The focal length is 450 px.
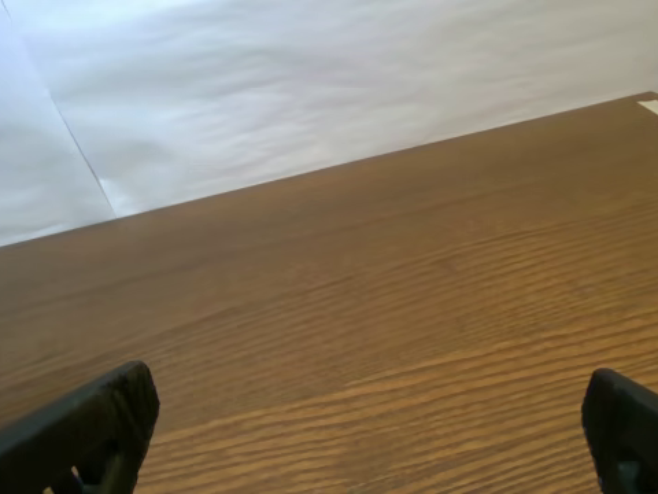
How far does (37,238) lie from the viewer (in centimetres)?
62.3

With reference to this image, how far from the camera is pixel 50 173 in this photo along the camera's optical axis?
0.591 meters

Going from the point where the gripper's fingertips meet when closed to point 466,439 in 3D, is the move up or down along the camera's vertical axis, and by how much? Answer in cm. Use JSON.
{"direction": "down", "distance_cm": 8.5}

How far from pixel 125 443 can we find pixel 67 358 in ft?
1.206

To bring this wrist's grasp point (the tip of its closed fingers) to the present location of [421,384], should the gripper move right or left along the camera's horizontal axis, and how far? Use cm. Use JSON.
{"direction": "right", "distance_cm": 5.4}

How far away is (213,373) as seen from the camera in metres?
0.350

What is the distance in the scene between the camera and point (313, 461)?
0.887 ft

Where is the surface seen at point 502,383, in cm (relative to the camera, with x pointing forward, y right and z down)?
(28.3, 11.4, 9.0)

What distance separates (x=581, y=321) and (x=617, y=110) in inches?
16.69

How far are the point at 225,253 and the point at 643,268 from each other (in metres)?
0.395

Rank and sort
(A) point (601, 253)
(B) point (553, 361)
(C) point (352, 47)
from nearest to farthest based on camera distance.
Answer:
1. (B) point (553, 361)
2. (A) point (601, 253)
3. (C) point (352, 47)

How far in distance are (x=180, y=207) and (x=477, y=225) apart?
38.8 cm

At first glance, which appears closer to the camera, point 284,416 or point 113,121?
point 284,416

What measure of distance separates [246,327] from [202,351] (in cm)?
3.9

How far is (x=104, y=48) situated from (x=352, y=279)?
0.387 m

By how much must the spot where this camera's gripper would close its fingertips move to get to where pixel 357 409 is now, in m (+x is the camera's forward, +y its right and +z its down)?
(0.196, 0.010, 0.077)

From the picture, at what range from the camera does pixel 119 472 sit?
3.53 inches

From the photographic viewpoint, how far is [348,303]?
38.2cm

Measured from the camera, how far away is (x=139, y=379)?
0.311 ft

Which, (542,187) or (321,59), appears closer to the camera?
(542,187)

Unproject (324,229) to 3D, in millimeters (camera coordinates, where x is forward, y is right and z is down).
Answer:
(487, -4, -18)

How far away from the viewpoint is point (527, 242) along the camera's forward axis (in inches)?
15.59

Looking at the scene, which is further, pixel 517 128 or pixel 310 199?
pixel 517 128

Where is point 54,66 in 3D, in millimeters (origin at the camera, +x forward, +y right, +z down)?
(529, -306, -202)

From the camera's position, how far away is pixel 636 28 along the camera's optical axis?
56.9cm

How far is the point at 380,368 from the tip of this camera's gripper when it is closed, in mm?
229

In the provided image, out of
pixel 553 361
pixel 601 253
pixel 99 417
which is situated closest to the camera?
pixel 99 417
